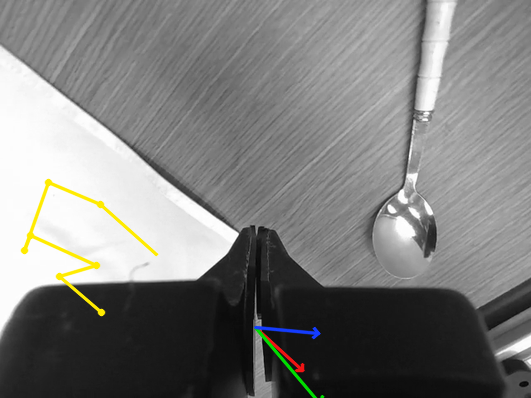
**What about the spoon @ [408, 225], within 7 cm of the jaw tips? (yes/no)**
No.

